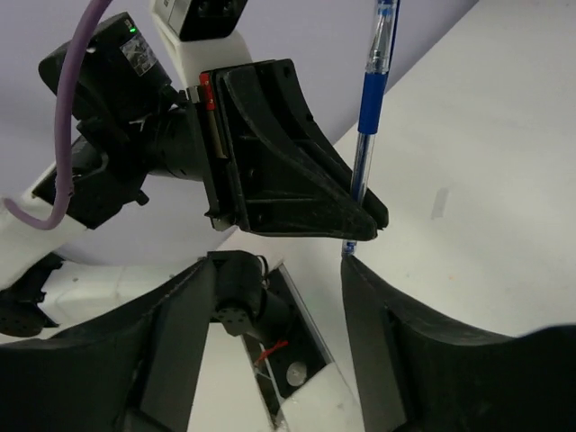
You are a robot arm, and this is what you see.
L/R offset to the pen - 4.8 cm to the right.
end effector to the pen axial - 7.6 cm.
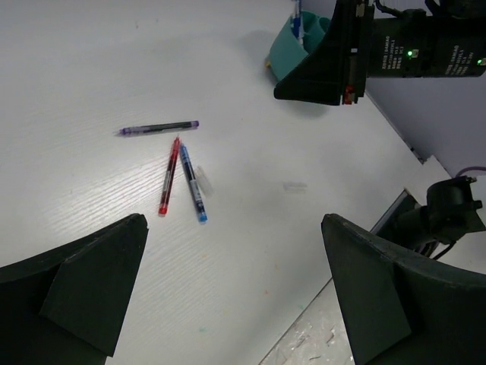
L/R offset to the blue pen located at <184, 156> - 7.7 cm to the left.
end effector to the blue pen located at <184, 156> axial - 21.1 cm.
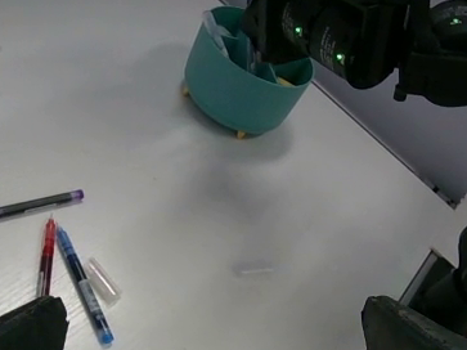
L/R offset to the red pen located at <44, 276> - 14.9 cm to the left.
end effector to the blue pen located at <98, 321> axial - 13.3 cm.
